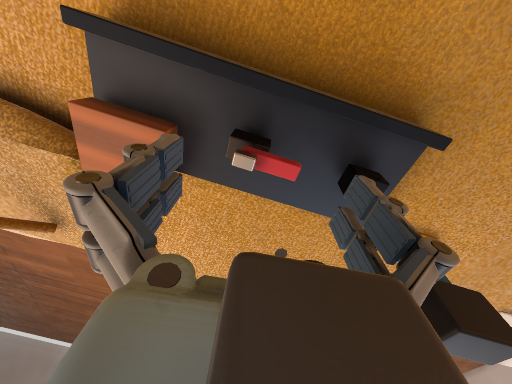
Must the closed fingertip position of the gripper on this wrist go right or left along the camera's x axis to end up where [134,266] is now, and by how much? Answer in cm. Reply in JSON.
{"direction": "left", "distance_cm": 4.1}

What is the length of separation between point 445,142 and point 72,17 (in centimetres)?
40.1

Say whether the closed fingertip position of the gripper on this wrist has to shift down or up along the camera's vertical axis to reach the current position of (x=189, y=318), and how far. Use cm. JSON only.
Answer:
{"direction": "down", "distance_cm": 3.1}

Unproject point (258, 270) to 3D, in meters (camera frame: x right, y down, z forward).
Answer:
(0.000, 0.012, 0.030)

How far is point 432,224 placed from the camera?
0.352m

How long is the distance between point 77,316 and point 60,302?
0.309 m

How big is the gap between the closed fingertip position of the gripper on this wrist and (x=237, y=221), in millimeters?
257

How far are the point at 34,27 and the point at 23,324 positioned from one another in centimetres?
447.4

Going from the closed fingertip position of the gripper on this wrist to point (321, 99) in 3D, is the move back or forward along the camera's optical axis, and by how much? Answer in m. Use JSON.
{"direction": "forward", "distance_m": 0.060}

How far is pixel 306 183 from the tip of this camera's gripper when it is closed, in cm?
15.6

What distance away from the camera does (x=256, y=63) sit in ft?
0.832

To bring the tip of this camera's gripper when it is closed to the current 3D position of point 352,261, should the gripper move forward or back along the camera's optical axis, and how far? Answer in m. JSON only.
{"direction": "back", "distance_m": 0.023}

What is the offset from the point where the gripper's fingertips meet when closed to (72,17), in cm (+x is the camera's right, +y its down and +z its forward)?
(-18.3, -16.4, 4.5)

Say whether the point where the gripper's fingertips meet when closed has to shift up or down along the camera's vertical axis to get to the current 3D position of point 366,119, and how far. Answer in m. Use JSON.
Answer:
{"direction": "up", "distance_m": 0.072}

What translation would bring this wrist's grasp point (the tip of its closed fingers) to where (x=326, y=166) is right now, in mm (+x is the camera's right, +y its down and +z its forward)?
(90, -30, 124)

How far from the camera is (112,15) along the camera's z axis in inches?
9.56

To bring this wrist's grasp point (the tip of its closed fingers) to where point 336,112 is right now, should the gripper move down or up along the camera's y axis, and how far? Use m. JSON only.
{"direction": "up", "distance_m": 0.080}

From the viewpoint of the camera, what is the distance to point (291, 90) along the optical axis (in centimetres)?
20.8

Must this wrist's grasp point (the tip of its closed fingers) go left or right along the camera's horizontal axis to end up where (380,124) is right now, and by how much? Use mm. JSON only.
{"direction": "right", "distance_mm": 128}

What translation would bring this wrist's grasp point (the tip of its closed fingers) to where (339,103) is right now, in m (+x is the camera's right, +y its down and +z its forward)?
(0.081, -0.087, 0.060)
